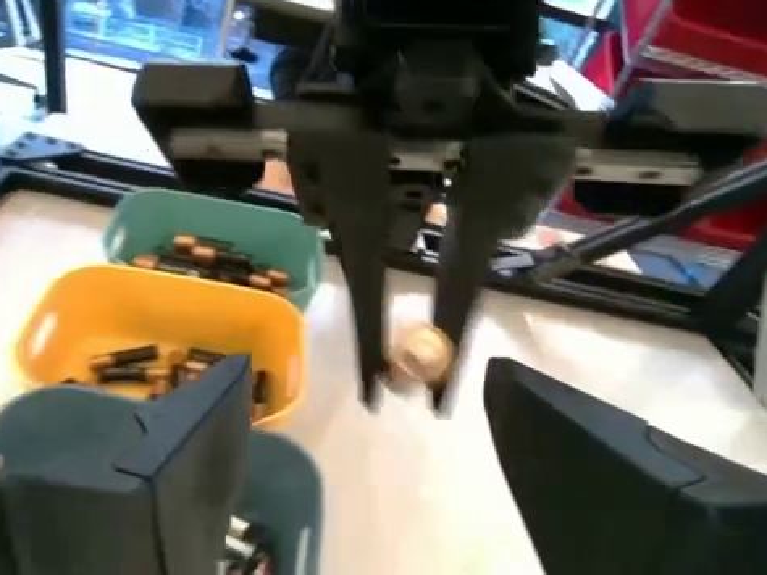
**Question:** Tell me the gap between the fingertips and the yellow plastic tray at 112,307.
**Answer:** Close to 27.4 centimeters.

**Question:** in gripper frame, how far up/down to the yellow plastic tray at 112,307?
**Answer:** Move 7.4 centimeters down.

